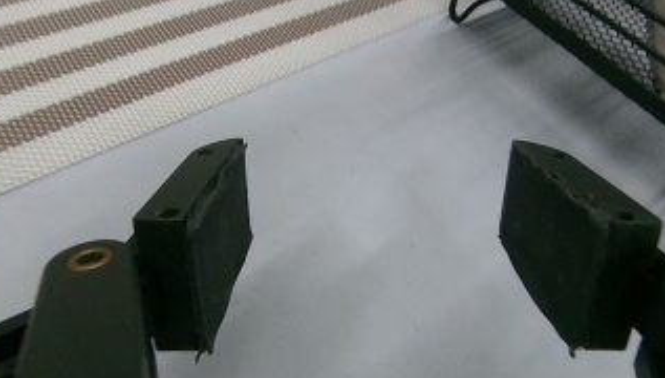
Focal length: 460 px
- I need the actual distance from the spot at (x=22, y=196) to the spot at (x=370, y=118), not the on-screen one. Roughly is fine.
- 110mm
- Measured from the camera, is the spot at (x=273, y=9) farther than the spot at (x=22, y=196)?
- yes
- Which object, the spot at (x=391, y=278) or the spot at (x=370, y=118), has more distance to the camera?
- the spot at (x=370, y=118)
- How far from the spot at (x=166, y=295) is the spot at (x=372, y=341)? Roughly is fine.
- 62mm
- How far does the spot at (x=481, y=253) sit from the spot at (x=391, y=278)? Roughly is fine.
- 30mm
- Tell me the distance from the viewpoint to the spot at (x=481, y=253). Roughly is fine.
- 138mm
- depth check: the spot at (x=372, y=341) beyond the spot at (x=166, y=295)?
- yes
